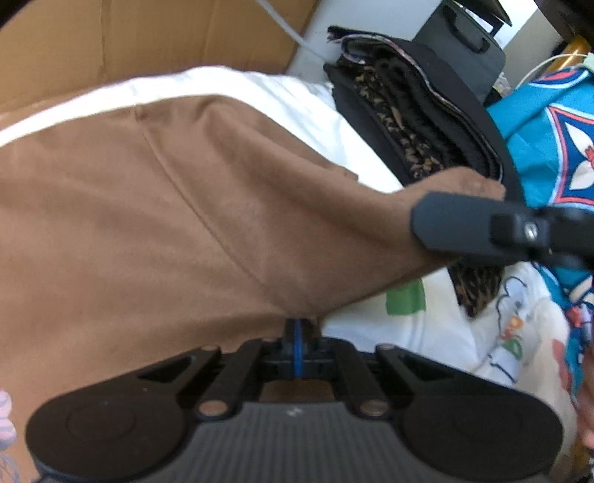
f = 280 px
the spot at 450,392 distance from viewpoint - 6.2cm
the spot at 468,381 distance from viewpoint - 6.6cm
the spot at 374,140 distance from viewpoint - 23.3cm
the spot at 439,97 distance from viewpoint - 15.8cm
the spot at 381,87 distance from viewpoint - 21.3cm
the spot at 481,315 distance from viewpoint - 20.7cm
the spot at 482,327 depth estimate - 20.1cm
